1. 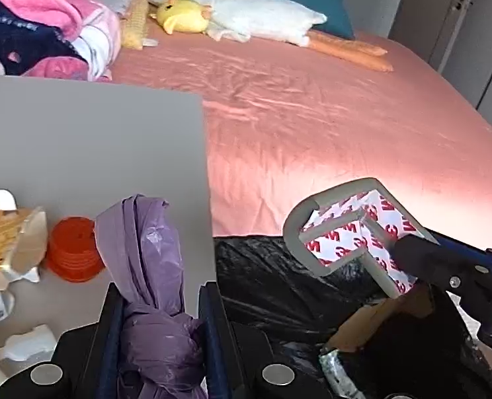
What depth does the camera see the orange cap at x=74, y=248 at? About 0.24 m
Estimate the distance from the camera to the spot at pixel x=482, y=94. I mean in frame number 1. About 2.34 m
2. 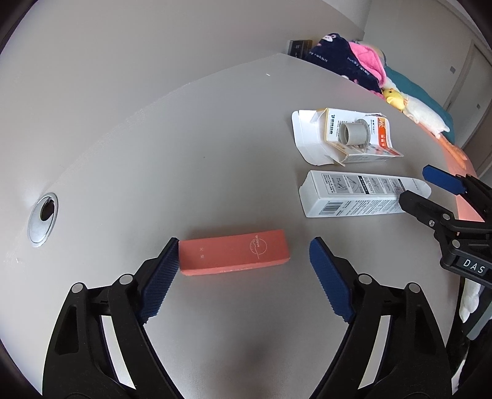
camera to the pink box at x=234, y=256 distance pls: About 0.10 m
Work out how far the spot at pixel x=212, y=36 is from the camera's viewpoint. About 0.22 m
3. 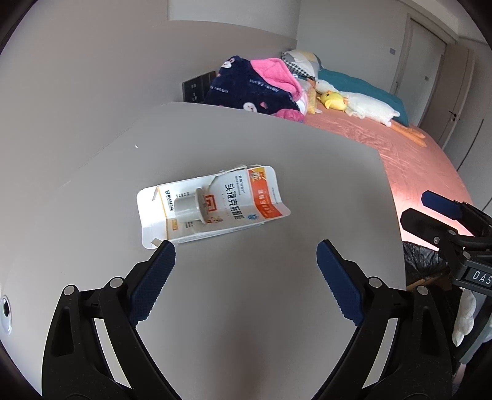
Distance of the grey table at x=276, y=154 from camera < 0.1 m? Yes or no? No
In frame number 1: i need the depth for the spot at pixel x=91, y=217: About 0.30 m
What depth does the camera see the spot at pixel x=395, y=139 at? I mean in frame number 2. About 0.23 m
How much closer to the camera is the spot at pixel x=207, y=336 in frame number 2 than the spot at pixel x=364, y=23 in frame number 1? 3.95 m
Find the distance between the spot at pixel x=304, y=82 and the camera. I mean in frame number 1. About 1.37 m
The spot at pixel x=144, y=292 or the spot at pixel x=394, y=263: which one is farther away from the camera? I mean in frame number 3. The spot at pixel x=394, y=263
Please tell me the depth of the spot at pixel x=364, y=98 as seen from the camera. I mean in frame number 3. About 1.16 m
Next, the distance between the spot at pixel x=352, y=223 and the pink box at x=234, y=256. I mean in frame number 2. About 0.11 m
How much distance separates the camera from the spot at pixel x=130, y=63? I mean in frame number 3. About 0.24 m
